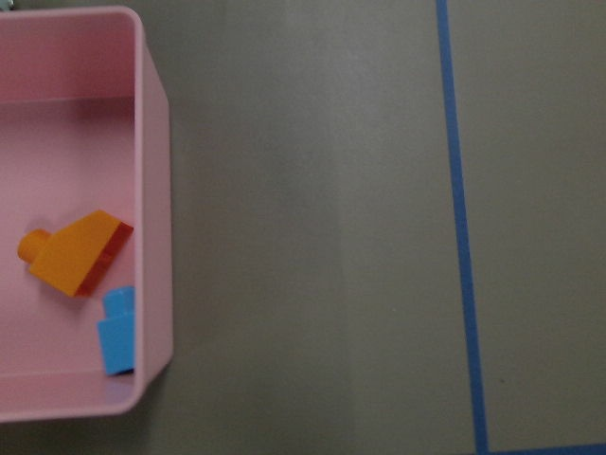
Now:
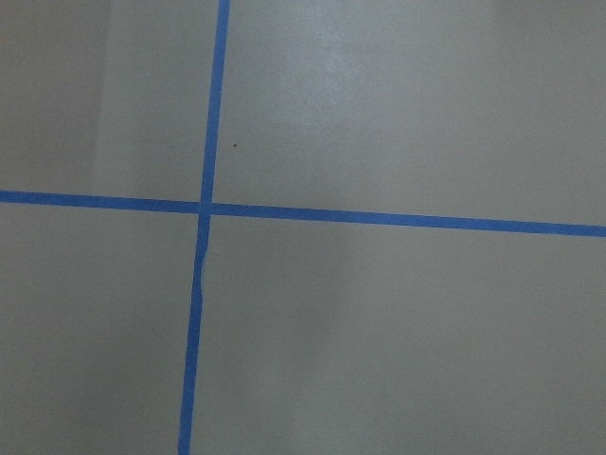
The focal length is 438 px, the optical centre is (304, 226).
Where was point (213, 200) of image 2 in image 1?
[489, 450]
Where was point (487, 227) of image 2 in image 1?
out of view
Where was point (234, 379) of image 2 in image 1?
out of view
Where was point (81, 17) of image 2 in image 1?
[312, 253]
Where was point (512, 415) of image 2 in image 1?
out of view
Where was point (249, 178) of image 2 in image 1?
[524, 418]
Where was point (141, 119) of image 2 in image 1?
[397, 365]
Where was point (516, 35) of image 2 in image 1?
out of view
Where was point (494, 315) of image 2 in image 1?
out of view
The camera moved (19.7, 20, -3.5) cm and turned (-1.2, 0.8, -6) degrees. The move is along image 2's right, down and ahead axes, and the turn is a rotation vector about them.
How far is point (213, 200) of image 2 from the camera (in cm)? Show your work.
Match in image 1: (489, 450)
Lens distortion: small
Without the rotation = (489, 450) rotated by (1.2, -0.8, 6) degrees = (456, 455)
Parallax in y = 455 - 200 = 255 px
Pixels from centre = 455 - 226 = 229 px
Depth = (focal length · move down - pixels from centre · move ahead) / parallax = (438 · 20 - 229 · (-3.5)) / 255 = (8760 - (-801.5)) / 255 = 9561.5 / 255 = 37.5 cm
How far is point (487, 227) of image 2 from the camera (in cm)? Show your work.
Match in image 1: out of view, so can't triangulate
Estimated depth ≈ 38.8 cm
